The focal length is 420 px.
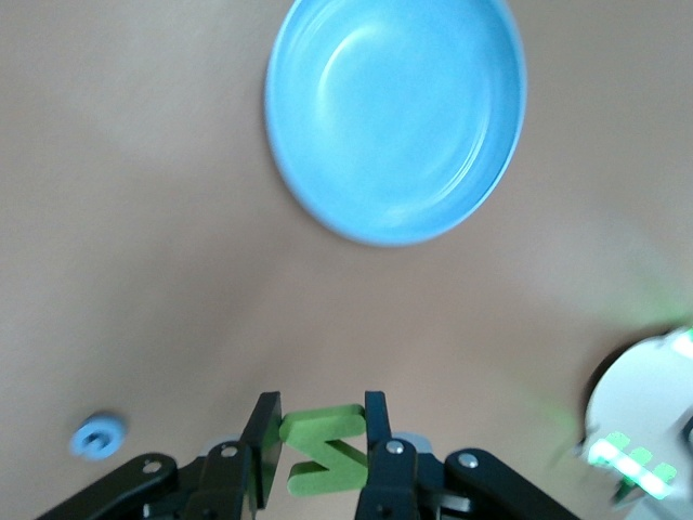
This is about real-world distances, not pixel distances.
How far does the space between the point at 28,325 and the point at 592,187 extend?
47.8cm

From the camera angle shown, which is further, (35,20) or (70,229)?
(70,229)

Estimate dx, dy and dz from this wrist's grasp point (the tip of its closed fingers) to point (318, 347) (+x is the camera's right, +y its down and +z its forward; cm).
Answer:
(-1.4, 1.2, 18.7)

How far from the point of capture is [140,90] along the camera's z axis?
26.0 cm

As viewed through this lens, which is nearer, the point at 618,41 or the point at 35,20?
the point at 35,20

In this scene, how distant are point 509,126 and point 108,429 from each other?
1.248 ft

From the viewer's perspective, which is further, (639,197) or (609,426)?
(609,426)

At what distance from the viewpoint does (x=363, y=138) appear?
30.8 centimetres

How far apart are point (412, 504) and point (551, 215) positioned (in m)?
0.365

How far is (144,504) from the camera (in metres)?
0.100

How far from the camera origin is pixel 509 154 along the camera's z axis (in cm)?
32.8

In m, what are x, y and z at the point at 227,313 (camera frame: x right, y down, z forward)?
(-0.092, 0.039, 0.318)

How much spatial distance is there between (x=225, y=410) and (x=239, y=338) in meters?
0.064

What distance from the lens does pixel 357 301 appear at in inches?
13.83

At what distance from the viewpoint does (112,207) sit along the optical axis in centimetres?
27.3

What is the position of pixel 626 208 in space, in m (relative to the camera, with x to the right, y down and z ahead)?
(0.282, -0.054, 0.421)

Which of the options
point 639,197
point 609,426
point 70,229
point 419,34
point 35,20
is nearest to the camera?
point 35,20

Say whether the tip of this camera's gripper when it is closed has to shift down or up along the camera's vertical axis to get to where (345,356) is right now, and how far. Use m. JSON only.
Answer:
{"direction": "down", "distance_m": 0.022}

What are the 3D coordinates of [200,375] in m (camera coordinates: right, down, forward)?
(-0.115, 0.088, 0.325)

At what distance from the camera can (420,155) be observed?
32.7 centimetres

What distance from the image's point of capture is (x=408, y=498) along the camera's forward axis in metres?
0.089

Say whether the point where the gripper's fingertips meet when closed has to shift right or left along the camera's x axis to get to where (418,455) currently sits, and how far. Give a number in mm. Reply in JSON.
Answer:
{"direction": "right", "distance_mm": 30}

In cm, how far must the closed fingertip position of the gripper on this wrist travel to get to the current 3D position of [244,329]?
17.7

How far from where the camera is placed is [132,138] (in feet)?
0.871

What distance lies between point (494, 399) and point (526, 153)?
0.249 m

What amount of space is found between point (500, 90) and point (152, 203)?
0.270m

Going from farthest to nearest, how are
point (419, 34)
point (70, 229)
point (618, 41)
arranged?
point (618, 41), point (419, 34), point (70, 229)
